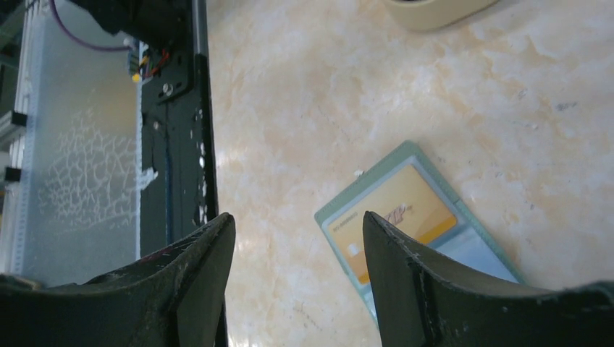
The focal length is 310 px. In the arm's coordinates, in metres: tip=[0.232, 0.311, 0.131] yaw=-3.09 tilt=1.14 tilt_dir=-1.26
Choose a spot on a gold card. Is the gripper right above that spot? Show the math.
Gold card: at (403, 200)
Where the gripper would land: (373, 227)
Offset right in the image ≈ 0.027 m
Offset up in the image ≈ 0.019 m
Image right, in the arm's axes = (cos(yaw), sin(yaw)) = (cos(-3.09), sin(-3.09)) = (-0.999, -0.052)
Image up, in the arm's axes = (-sin(yaw), cos(yaw)) = (0.052, -0.999)
Move = offset right × image right + offset up × image up = 0.027 × (-0.999, -0.052) + 0.019 × (0.052, -0.999) = (-0.026, -0.020) m
Target = tip + move = (0.232, 0.311) + (-0.026, -0.020) = (0.206, 0.291) m
Distance to move = √((-0.026)² + (-0.020)²) = 0.033 m
Lined up (within 0.02 m)? 0.033 ≥ 0.02, so no
